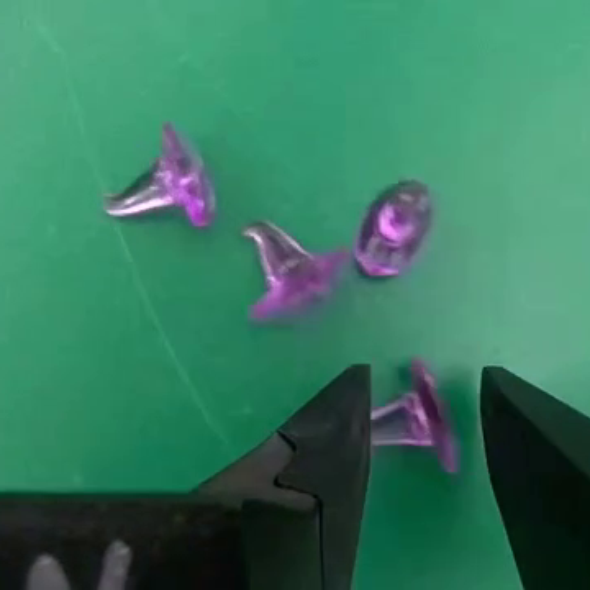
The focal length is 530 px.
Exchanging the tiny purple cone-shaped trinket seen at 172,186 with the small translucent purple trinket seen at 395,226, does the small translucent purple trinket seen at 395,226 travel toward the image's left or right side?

Left.

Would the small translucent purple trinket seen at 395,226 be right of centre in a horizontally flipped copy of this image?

No.

